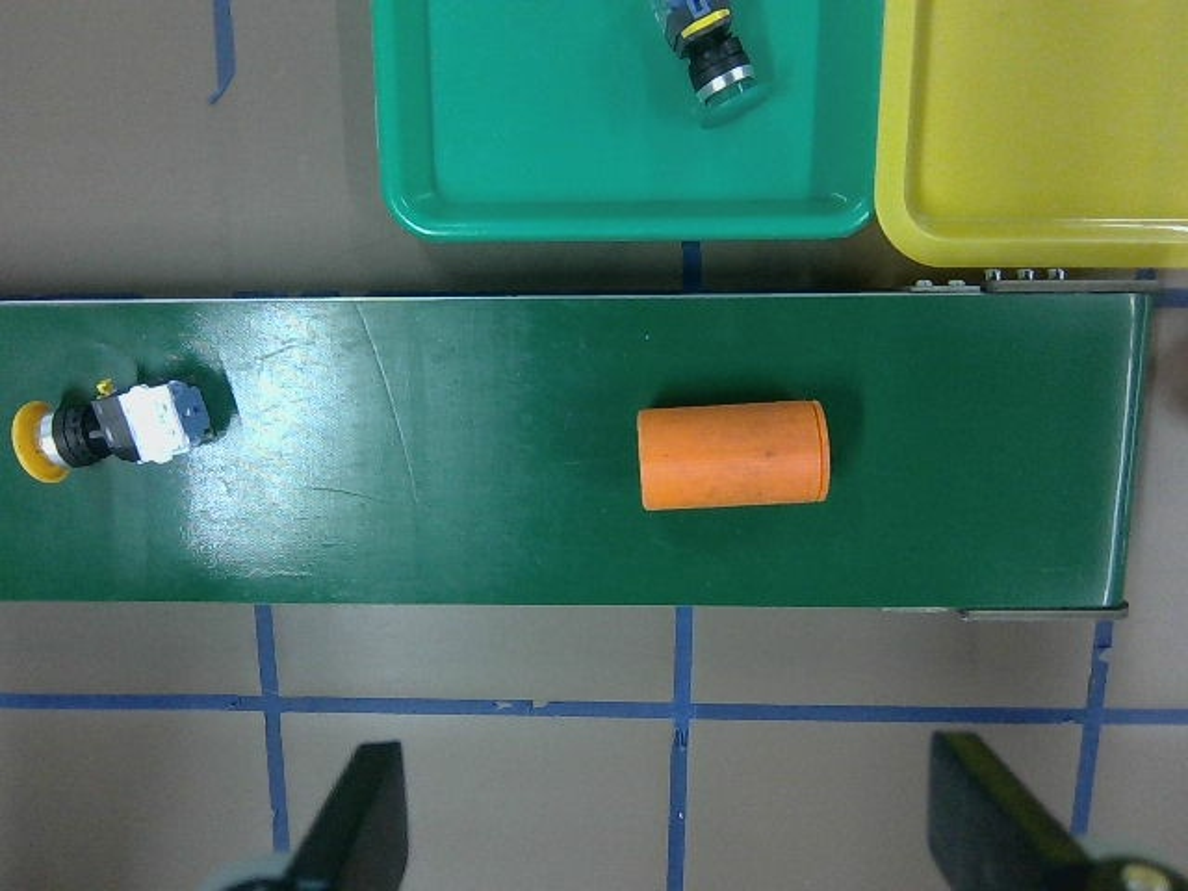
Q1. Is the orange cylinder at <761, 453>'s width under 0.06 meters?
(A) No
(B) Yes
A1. B

